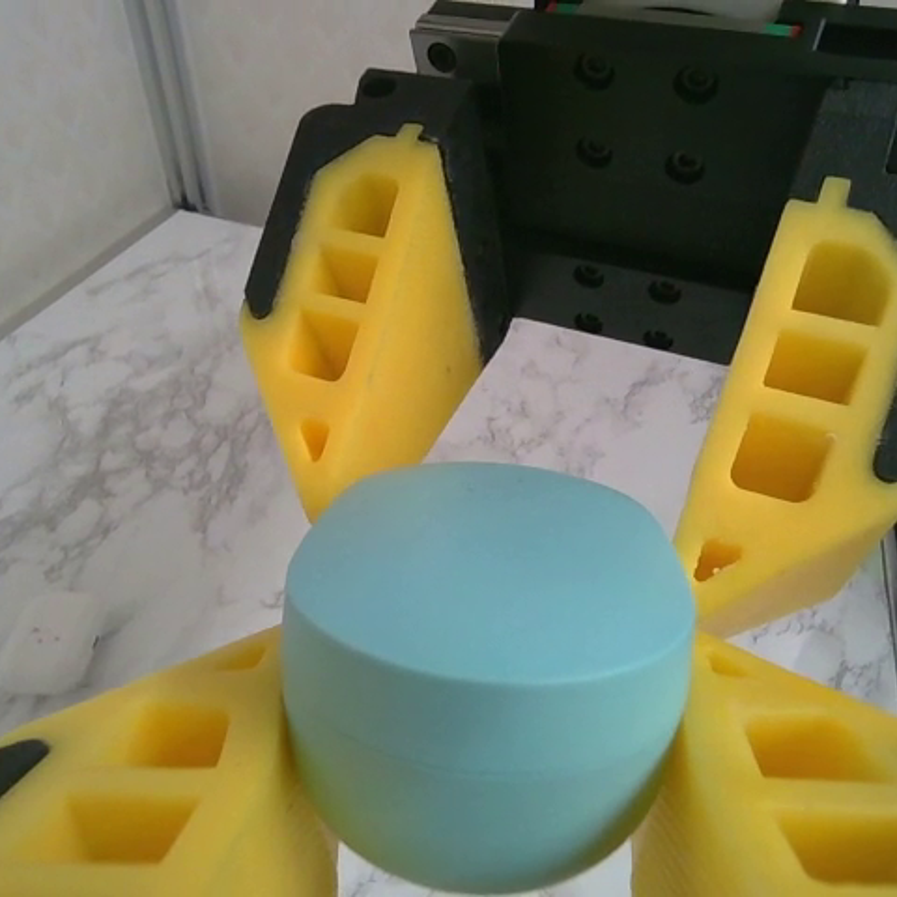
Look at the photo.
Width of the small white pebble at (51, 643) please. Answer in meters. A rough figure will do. 0.05m
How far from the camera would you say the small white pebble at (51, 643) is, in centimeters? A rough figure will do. 39cm
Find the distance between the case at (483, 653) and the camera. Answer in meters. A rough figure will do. 0.05m
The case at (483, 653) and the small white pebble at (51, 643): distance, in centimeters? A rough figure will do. 41cm
